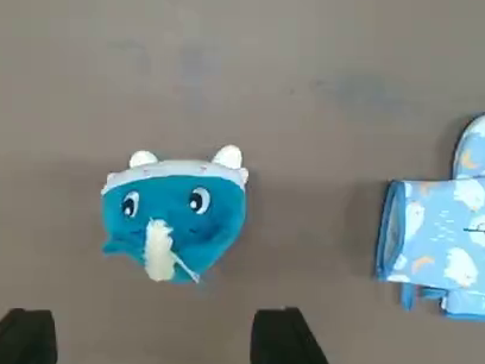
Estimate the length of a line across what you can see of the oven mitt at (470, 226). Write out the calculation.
Physical size ≈ 24.2 cm
Edges: (470, 125), (470, 318)
Size in pixels = 318 - 125 = 193 px
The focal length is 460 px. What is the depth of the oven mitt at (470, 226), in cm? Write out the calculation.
Distance = focal length * physical size / size in pixels = 460 * 24.2 / 193 = 57.7 cm
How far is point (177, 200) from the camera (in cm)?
40.0
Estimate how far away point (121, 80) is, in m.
0.560
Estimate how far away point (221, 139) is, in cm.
56.8
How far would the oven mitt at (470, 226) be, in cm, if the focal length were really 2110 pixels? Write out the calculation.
Distance = focal length * physical size / size in pixels = 2110 * 24.2 / 193 = 264.6 cm
